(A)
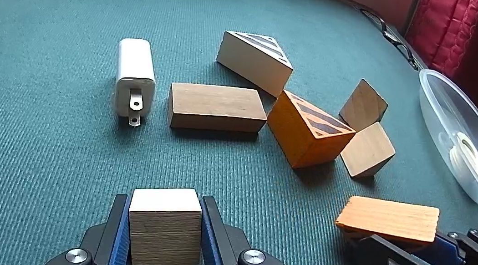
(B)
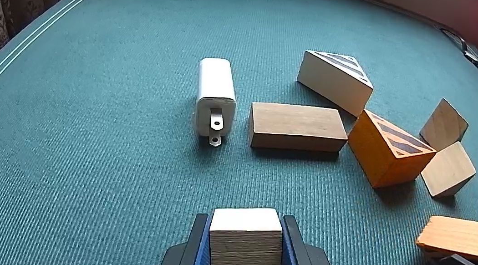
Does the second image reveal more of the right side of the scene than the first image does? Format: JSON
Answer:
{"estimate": "no"}
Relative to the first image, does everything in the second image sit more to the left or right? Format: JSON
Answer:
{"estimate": "right"}
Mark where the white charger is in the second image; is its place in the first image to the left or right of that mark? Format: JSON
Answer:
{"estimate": "left"}
